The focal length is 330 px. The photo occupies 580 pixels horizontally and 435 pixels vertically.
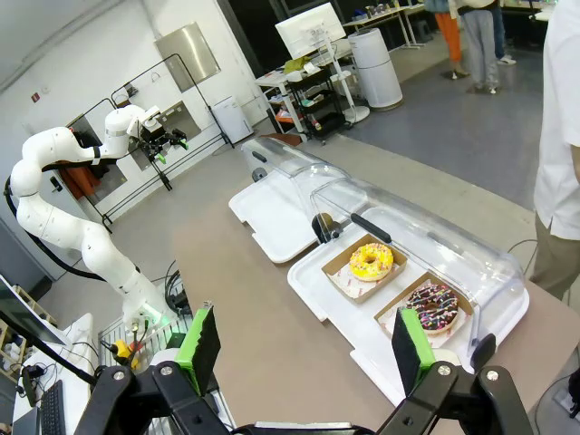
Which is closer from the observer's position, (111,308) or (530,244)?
(530,244)

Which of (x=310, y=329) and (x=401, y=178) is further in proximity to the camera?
(x=401, y=178)

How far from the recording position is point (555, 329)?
40.7 centimetres

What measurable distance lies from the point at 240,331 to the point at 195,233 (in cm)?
52.1

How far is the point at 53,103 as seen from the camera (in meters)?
3.180

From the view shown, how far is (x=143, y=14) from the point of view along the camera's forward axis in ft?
10.811

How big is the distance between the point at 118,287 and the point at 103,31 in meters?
3.855

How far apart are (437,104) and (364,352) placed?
319.2 centimetres

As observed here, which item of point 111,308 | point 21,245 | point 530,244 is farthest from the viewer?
point 21,245

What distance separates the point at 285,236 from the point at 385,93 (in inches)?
115.32

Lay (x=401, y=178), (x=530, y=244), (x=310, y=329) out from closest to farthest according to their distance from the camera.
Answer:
(x=310, y=329), (x=530, y=244), (x=401, y=178)

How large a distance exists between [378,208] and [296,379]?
346mm

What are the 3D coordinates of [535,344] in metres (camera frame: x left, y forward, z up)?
(-0.406, 0.411, -0.200)

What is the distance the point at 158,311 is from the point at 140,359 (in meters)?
0.182

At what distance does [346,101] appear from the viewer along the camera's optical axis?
3.474 m

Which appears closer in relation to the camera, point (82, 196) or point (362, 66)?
point (362, 66)

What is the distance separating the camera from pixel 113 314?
2491 millimetres

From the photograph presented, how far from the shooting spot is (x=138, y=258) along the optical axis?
3004mm

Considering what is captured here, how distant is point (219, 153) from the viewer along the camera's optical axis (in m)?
4.213

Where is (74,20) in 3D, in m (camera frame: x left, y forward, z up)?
(2.689, 2.875, 2.540)

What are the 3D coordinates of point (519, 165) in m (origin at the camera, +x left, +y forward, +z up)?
(-1.620, 1.902, 0.416)

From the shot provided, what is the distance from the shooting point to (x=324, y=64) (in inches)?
121.50

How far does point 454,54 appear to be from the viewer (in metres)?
3.305
